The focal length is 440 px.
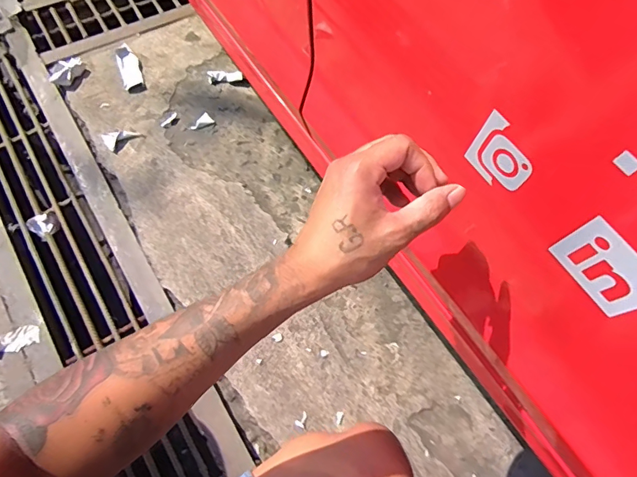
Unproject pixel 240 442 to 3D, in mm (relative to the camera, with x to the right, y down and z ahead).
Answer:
(-126, 326, 694)

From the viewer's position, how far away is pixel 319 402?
0.702 meters

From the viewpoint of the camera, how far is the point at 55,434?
266mm

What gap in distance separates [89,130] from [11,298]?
36.0 cm

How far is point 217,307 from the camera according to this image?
0.299m

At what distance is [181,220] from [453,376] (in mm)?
554

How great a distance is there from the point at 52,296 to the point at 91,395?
1.944 ft

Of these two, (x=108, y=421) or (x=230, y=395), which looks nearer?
(x=108, y=421)

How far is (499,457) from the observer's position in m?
0.701

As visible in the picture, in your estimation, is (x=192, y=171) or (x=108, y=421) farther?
(x=192, y=171)

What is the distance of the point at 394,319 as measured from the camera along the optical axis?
30.94 inches

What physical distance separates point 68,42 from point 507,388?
1.094 metres

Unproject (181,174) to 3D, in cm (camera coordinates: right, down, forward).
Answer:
(-27.1, -12.5, 84.6)

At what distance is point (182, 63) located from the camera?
968 mm

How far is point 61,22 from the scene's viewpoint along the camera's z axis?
100.0cm

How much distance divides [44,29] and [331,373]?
100.2 cm

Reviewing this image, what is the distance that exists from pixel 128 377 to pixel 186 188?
0.597 meters

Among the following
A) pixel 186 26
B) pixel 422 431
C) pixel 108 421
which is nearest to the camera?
pixel 108 421

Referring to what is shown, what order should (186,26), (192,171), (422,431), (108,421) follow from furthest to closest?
1. (186,26)
2. (192,171)
3. (422,431)
4. (108,421)

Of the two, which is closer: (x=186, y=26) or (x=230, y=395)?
(x=230, y=395)

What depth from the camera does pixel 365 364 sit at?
28.80 inches

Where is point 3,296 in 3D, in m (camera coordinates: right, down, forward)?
(-0.561, 0.103, 0.742)

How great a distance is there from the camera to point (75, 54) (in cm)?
94.2
